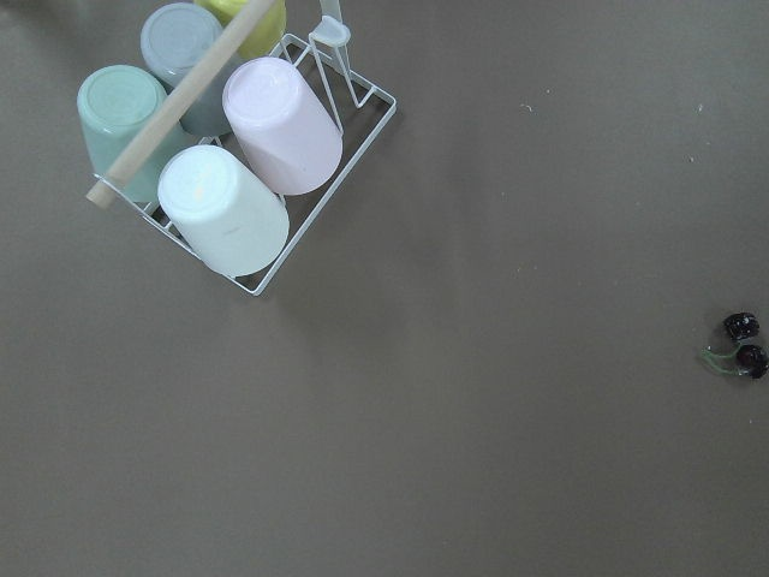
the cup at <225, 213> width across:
6 cm
